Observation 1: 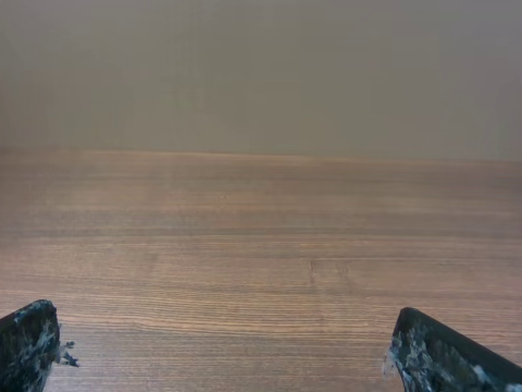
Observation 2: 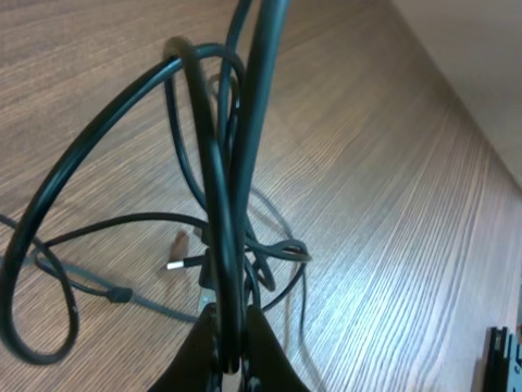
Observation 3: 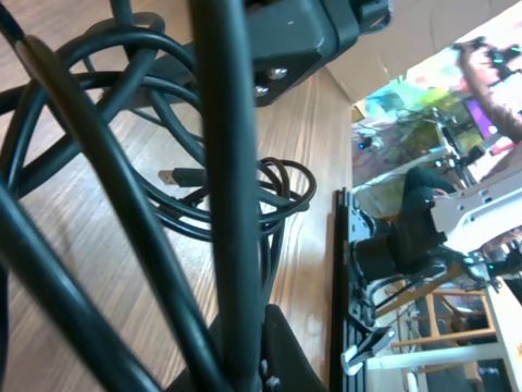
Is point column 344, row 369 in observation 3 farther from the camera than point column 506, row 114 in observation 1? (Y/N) N.
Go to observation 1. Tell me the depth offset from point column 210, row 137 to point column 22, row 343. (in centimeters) -53.9 centimetres.
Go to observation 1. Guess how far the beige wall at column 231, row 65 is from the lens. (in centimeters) 55.7 centimetres.
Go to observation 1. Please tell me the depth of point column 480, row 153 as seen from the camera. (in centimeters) 64.8 centimetres.
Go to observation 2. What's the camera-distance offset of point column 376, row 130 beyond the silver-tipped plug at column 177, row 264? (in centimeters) 23.4 centimetres.
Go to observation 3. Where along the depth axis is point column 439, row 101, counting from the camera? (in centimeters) 231.0 centimetres.
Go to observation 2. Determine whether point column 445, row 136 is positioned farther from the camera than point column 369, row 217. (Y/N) Y.
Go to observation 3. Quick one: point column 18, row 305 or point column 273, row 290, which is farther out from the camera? Point column 273, row 290.
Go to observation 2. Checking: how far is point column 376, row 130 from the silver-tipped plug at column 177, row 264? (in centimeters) 35.8 centimetres.
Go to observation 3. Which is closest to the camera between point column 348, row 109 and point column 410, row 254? Point column 410, row 254.
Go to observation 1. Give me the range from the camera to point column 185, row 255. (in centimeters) 37.8 centimetres.
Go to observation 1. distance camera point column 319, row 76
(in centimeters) 57.2 centimetres.
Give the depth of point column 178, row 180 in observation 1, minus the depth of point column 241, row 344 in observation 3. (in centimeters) 45.8 centimetres.
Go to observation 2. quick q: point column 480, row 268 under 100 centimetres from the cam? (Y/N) Y.
